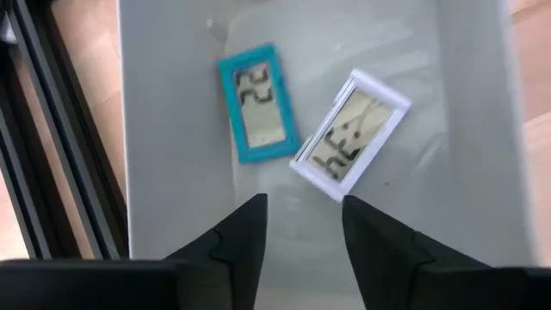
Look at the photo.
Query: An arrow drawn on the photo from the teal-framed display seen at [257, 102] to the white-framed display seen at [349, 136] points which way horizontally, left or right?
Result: right
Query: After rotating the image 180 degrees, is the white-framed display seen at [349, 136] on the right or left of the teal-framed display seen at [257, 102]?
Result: left
